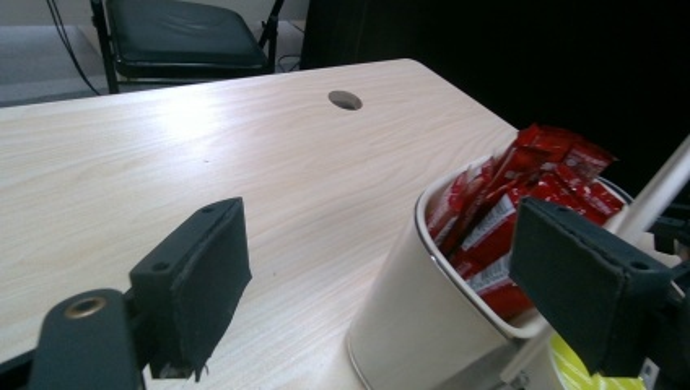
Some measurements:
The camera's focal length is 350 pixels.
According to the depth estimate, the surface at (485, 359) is 14 centimetres from the camera.
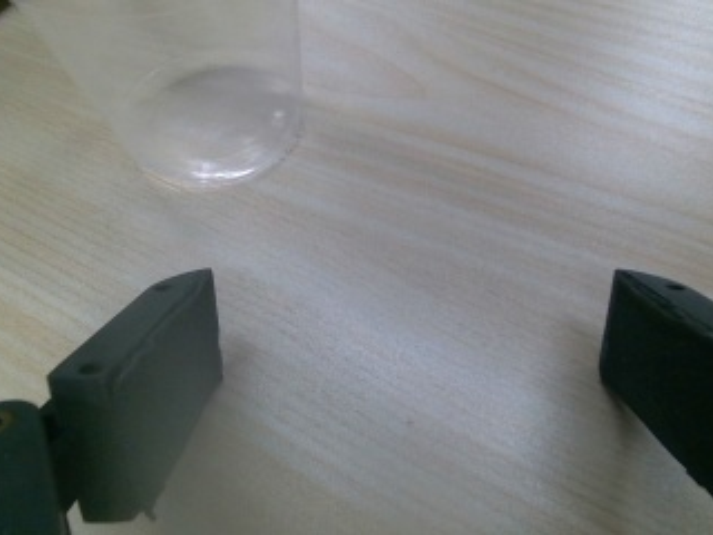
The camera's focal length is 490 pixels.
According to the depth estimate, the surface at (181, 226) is 12 centimetres from the camera.
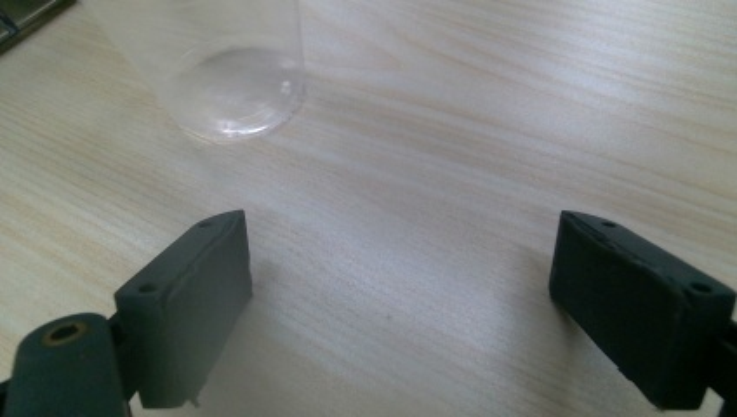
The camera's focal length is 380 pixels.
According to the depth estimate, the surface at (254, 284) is 10 centimetres from the camera.
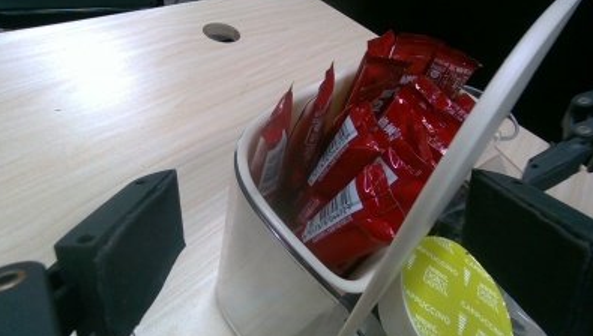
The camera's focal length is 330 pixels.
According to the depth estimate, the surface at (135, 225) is 7 centimetres from the camera.
